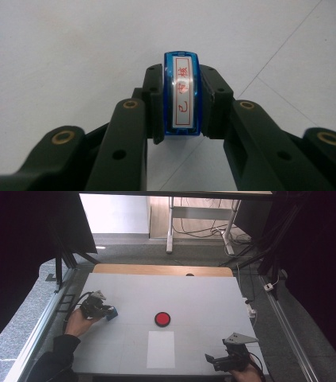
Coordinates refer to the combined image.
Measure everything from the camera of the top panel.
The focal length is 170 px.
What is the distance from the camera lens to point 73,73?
14.8cm

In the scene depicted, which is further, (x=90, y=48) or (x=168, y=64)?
(x=90, y=48)

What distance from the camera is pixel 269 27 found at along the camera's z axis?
0.540ft

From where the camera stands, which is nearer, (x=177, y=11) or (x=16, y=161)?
(x=16, y=161)

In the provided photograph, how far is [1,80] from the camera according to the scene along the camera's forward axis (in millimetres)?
144

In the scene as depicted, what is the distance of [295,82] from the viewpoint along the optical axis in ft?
0.496

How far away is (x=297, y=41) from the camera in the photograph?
0.529 ft

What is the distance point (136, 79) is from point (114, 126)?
0.087 meters

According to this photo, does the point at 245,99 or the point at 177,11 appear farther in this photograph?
the point at 177,11

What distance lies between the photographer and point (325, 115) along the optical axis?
144 mm

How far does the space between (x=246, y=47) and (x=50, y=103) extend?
0.177m

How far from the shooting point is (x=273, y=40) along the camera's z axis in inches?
6.34

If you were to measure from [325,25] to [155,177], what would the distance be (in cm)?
21.1

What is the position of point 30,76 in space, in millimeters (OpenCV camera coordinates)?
(-118, -16, 146)

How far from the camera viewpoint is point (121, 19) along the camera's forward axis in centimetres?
16.3

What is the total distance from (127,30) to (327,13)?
0.196 meters

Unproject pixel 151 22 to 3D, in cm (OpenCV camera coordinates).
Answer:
(-1.5, -6.9, 16.3)
